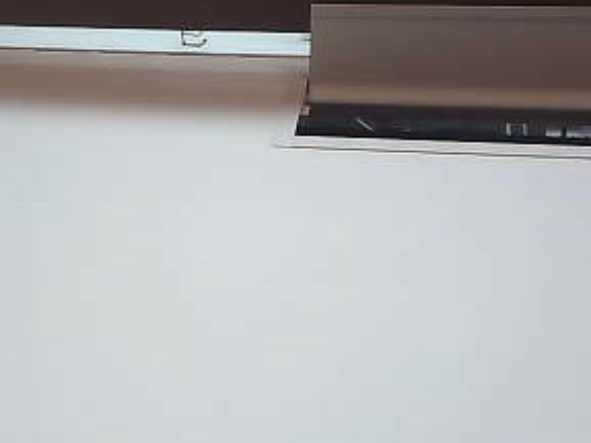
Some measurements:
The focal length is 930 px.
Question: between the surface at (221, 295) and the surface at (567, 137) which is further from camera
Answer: the surface at (567, 137)

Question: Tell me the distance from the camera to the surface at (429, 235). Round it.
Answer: 45 centimeters

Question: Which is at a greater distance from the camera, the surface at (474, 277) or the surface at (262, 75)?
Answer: the surface at (262, 75)

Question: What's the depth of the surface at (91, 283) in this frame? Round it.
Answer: 42 centimeters

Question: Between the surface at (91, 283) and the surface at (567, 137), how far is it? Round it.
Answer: 28 centimeters

